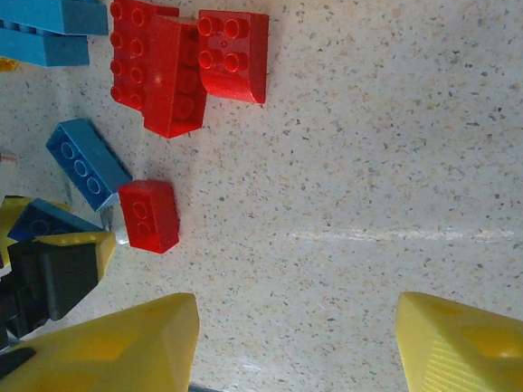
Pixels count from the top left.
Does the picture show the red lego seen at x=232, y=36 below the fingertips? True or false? false
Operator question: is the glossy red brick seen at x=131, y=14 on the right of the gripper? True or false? false
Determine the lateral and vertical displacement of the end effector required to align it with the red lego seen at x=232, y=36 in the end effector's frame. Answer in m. left: 0.031m and up: 0.058m
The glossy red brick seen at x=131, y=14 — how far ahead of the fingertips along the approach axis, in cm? 14.6cm
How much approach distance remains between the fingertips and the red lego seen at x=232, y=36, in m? 0.119m
